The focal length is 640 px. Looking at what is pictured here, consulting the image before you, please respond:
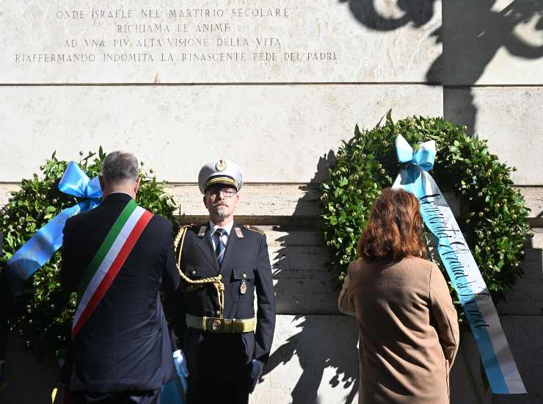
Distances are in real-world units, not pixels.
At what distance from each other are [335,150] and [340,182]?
1.96 ft

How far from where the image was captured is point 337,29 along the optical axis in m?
5.47

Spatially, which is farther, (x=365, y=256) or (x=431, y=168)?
(x=431, y=168)

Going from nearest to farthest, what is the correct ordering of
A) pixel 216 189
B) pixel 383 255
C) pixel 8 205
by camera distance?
pixel 383 255, pixel 216 189, pixel 8 205

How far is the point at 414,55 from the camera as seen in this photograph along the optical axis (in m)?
5.44

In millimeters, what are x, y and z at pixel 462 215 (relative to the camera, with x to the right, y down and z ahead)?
(1562, 111, 5199)

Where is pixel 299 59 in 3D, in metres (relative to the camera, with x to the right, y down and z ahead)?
(0.24, -1.22, 5.45)

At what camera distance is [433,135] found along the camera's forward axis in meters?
5.05

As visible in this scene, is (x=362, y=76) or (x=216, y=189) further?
(x=362, y=76)

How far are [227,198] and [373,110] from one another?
1.90m

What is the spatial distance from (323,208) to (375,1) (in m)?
1.91

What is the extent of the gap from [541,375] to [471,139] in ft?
6.50

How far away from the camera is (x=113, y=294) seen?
3084 mm

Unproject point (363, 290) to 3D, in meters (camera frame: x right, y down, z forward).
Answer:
(0.45, 0.43, 3.12)

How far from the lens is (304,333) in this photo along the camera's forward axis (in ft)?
16.5

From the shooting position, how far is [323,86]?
5.43 metres

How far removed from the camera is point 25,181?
4871mm

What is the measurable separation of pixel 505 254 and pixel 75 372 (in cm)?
322

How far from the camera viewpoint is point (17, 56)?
5.48m

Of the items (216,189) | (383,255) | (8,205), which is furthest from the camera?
(8,205)

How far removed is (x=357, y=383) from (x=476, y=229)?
1497mm

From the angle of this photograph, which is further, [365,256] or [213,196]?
[213,196]

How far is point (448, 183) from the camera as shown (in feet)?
16.9
